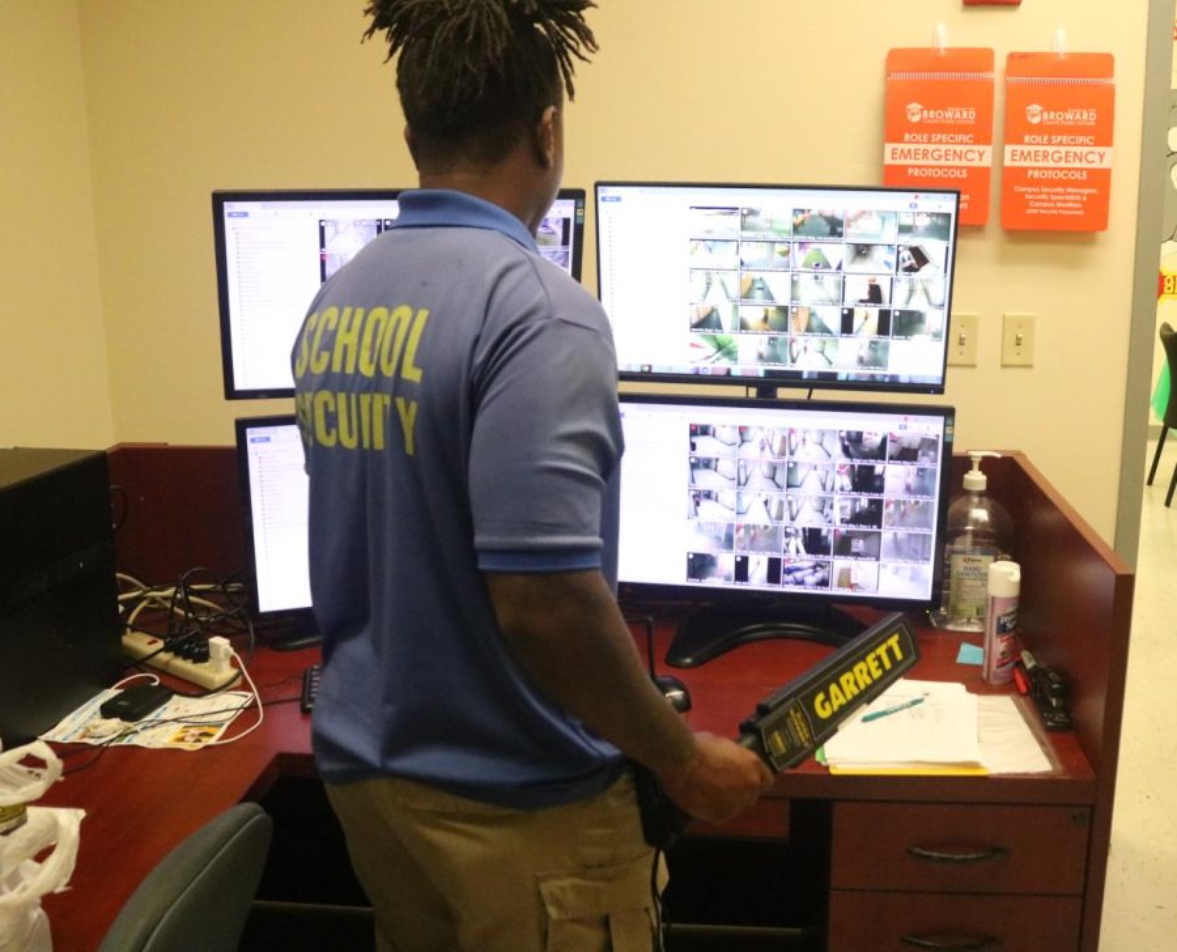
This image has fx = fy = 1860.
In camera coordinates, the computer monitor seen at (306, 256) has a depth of 2.84 m.
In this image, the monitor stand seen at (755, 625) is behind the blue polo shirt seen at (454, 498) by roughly 0.84 m.
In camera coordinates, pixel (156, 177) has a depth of 3.79 m.
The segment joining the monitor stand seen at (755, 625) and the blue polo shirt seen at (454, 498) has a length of 0.96 m.
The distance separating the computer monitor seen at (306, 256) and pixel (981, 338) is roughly 1.51 m.
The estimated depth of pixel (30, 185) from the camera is 3.55 m.
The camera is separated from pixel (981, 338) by 3.72 m.
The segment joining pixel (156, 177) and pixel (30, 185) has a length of 0.31 m.
